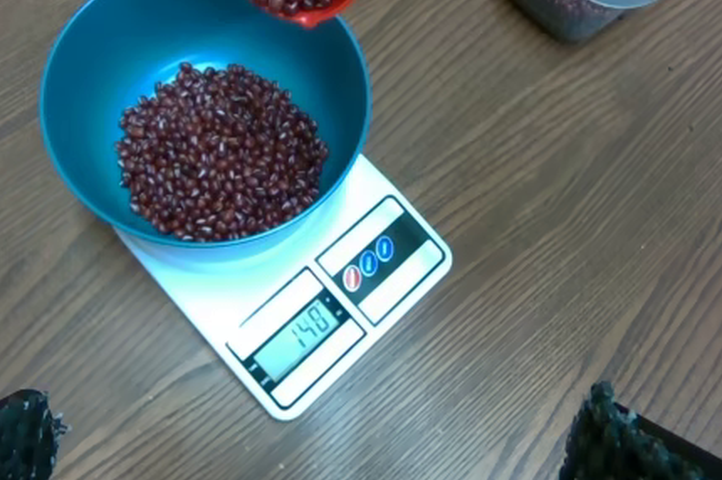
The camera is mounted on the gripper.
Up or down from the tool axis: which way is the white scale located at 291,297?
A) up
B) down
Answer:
B
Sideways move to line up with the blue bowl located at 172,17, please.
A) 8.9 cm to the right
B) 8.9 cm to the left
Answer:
B
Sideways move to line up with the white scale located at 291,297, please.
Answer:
1.8 cm to the left
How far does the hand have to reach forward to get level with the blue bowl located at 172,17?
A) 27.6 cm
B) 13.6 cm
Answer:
A
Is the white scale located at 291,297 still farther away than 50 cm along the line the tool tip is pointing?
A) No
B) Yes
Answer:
A
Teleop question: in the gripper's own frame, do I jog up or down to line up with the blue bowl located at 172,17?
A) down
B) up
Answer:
B
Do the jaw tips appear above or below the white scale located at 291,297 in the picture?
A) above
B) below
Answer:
B
